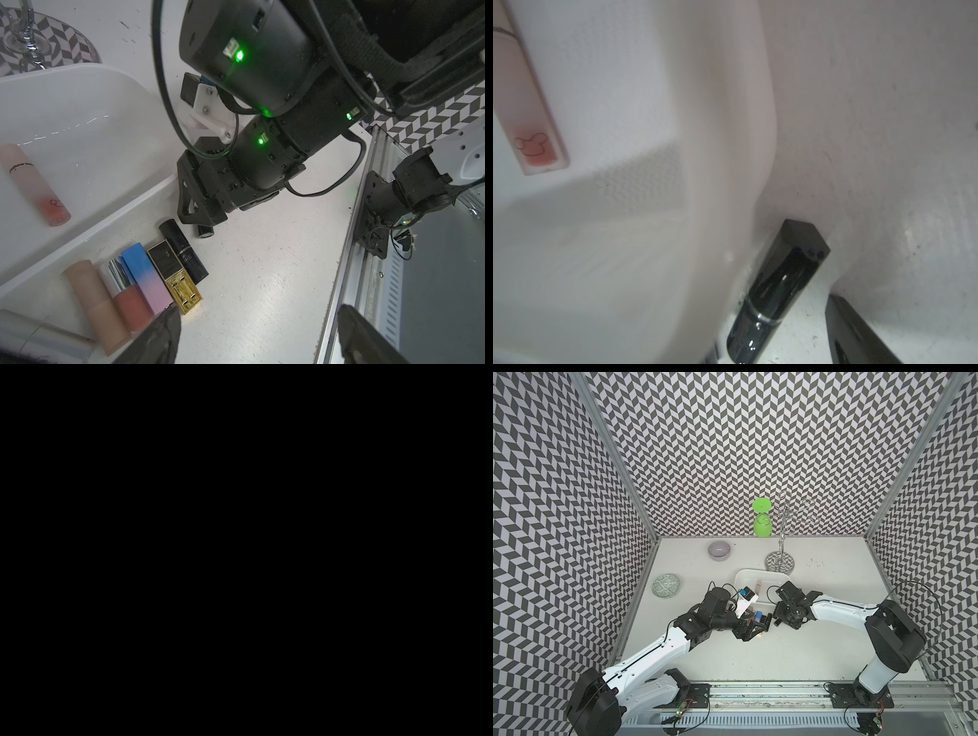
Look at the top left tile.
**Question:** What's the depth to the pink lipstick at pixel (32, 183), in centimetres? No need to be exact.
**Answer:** 22 cm

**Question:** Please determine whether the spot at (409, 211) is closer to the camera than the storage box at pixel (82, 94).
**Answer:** no

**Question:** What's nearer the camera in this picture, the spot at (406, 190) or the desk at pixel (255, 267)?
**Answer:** the desk at pixel (255, 267)

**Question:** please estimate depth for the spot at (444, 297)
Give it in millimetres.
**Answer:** 371 mm

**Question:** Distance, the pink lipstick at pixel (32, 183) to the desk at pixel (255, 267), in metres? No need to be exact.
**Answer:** 0.27 m

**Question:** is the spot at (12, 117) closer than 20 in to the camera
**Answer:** yes

